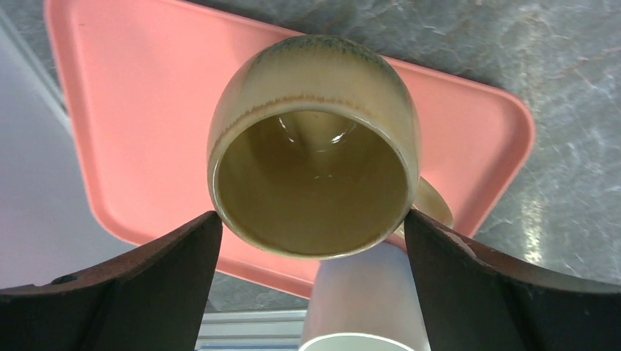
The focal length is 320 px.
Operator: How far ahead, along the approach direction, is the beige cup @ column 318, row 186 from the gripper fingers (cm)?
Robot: Something like 2.5 centimetres.
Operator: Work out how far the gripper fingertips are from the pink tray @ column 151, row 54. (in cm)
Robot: It's 15.6 centimetres.
